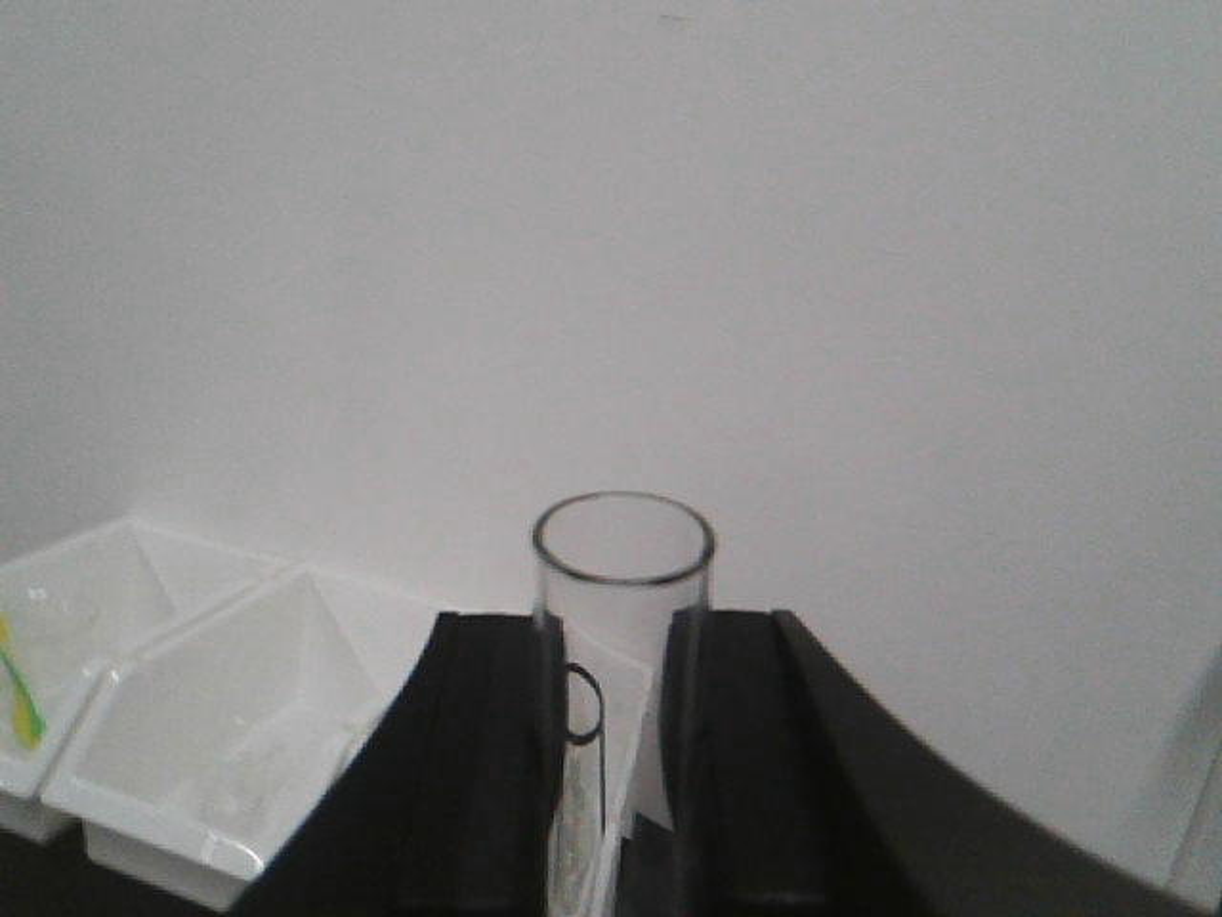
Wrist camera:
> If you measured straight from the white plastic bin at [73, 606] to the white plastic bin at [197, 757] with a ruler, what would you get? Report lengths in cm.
16.9 cm or so.
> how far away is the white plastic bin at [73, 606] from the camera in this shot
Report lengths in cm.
It's about 69.6 cm away.
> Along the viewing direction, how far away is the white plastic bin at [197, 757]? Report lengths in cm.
61.6 cm, roughly.
